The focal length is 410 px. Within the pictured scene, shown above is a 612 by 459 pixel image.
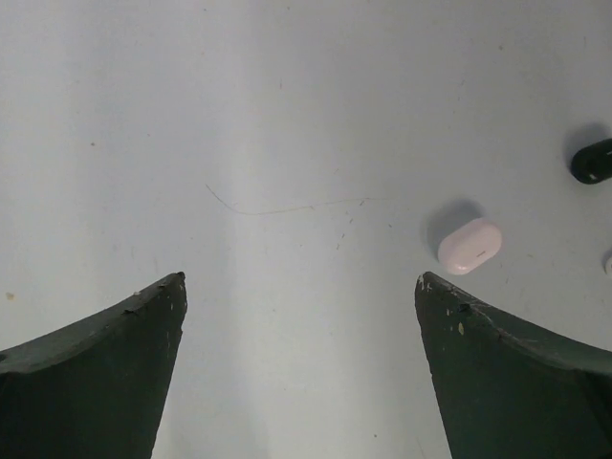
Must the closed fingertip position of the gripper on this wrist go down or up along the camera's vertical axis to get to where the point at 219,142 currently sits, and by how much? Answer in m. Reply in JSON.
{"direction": "up", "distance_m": 0.093}

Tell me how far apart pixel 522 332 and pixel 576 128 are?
0.44m

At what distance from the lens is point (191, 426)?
0.35 m

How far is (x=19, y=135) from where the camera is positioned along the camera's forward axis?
1.021 ft

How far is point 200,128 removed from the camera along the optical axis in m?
0.34

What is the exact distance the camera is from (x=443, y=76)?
39.5 centimetres

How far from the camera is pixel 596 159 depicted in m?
0.42

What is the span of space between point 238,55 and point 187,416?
0.31m

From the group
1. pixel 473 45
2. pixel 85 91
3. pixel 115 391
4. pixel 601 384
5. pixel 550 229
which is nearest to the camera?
pixel 601 384

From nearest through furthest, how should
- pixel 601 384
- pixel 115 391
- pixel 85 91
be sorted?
pixel 601 384
pixel 115 391
pixel 85 91

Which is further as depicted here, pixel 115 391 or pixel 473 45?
pixel 473 45

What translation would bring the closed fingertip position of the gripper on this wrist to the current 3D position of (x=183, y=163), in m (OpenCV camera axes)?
(-0.099, -0.074, 0.191)

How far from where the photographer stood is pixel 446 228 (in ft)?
1.31

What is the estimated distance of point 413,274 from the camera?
39.4cm

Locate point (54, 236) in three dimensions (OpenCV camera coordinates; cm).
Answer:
(-19.7, 0.6, 31.9)

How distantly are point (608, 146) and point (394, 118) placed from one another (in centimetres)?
23.1

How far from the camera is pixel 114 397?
0.307ft

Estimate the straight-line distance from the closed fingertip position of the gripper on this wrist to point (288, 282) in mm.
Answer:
217

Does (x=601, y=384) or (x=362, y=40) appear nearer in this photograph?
(x=601, y=384)

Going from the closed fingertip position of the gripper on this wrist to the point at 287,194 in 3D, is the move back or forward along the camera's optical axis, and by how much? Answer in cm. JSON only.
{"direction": "forward", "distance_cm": 21.3}

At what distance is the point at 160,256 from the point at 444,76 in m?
0.31

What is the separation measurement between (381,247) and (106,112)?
0.856ft

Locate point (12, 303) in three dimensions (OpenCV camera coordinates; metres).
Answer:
(-0.226, 0.057, 0.313)

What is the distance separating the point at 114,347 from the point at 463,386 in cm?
8.5

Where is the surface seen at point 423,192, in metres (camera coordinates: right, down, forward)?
(0.112, -0.035, 0.393)

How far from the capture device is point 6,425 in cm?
6.0

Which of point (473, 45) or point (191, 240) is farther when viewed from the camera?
point (473, 45)
